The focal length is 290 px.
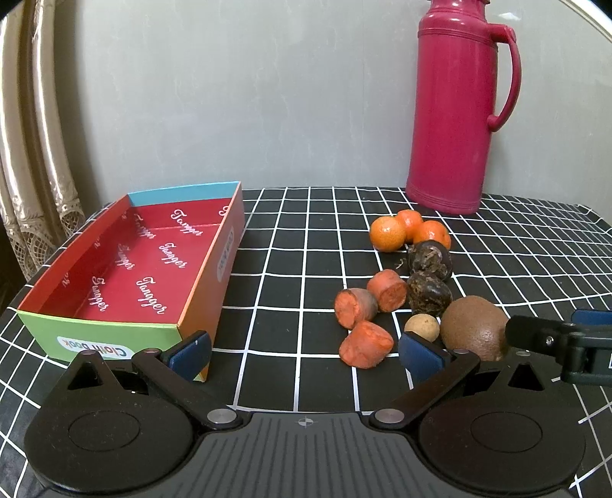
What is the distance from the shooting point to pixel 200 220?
35.9 cm

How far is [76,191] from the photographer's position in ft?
1.508

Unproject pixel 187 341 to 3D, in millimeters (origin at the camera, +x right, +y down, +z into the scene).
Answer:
(-50, 33, 112)

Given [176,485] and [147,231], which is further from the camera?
[147,231]

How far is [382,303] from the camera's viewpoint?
22.6 cm

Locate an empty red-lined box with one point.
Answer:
[130, 268]

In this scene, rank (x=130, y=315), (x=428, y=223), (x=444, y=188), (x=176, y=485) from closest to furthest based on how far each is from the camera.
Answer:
(x=176, y=485), (x=130, y=315), (x=428, y=223), (x=444, y=188)

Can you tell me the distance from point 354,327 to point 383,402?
5.7 centimetres

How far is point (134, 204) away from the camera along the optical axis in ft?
1.111

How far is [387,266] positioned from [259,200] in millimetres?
236

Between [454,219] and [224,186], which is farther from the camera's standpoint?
[454,219]

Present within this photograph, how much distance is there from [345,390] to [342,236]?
20.1 centimetres

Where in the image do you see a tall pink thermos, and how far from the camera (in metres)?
(457, 107), 0.308 metres

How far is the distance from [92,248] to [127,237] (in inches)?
3.00

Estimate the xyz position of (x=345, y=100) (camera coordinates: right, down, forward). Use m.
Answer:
(0.069, -0.278, 0.423)

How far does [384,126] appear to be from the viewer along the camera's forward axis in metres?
0.445

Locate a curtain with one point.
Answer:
(31, 153)

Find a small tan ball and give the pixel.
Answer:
(422,326)

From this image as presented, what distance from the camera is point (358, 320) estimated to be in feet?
0.675

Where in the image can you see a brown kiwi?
(474, 328)

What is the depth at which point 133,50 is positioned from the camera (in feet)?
1.149

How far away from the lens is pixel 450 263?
9.75 inches
